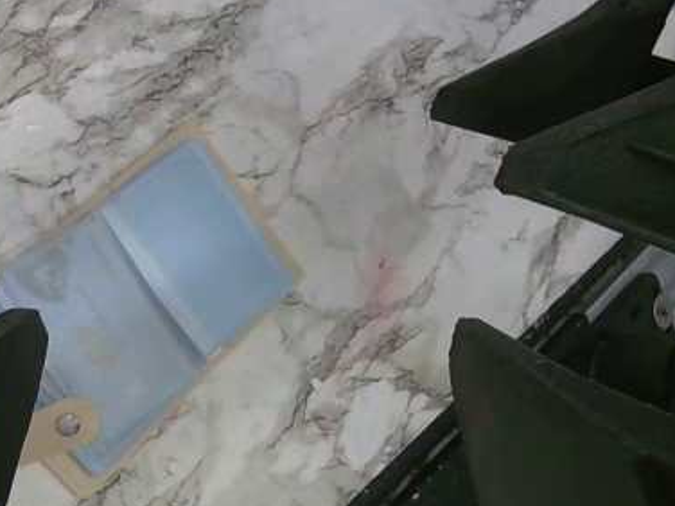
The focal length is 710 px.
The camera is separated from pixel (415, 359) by 442 mm.
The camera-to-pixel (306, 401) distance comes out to 390 mm.
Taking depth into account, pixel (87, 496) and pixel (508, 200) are 334 mm apart.
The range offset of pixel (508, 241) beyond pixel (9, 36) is 205 mm.
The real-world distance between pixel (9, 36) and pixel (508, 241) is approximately 343 mm.
